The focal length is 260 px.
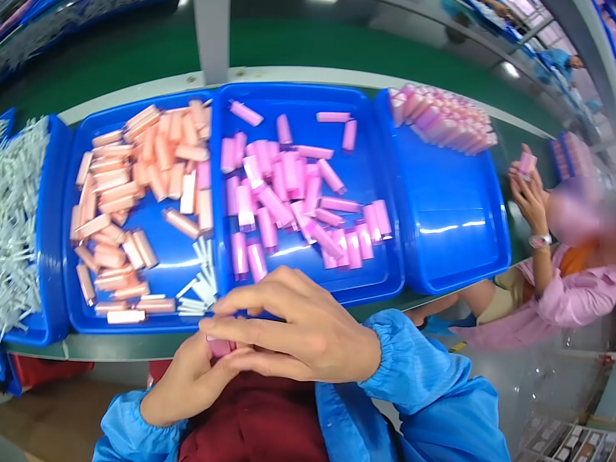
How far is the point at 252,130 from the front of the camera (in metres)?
0.340

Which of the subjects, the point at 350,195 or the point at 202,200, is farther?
the point at 350,195

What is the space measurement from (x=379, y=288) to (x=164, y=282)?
0.961ft

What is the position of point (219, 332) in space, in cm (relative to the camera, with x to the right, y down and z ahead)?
(-6.5, 7.5, 17.0)

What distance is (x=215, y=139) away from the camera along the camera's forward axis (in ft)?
1.003

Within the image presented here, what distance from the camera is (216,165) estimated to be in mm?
299

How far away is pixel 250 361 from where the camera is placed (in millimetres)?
177

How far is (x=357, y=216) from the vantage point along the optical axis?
0.367m

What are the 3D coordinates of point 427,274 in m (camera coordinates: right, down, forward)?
(0.166, 0.058, 0.323)

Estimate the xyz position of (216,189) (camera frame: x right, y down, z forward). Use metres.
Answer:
(-0.111, -0.051, 0.296)

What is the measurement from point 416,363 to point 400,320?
0.051 metres

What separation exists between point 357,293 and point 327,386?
0.135m

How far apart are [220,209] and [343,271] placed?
179mm

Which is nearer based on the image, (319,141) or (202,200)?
(202,200)

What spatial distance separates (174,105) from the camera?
29.4 cm

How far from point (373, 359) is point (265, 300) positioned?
0.116m

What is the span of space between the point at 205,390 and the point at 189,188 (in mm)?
232

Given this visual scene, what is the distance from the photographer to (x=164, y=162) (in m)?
0.286

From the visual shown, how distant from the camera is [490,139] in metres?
0.361

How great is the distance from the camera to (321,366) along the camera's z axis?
0.173 metres

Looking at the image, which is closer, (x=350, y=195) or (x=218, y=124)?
(x=218, y=124)
